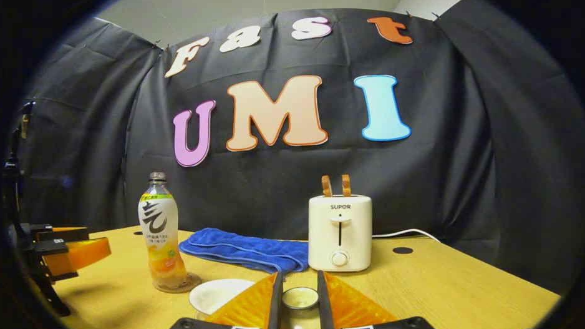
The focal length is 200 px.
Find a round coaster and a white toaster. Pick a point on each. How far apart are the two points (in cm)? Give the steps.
Round coaster: pixel (192, 281), depth ≈ 30.0 cm
White toaster: pixel (339, 215), depth ≈ 37.6 cm
Gap across the image ≈ 31.5 cm
Depth gap = 37.6 - 30.0 = 7.6 cm
Straight-line distance = √(gap across the image² + depth gap²) = √(31.5² + 7.6²) = 32.4 cm
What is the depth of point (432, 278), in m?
0.292
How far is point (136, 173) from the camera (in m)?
0.802
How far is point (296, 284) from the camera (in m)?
0.339
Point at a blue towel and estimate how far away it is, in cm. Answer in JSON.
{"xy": [267, 255], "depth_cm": 42.7}
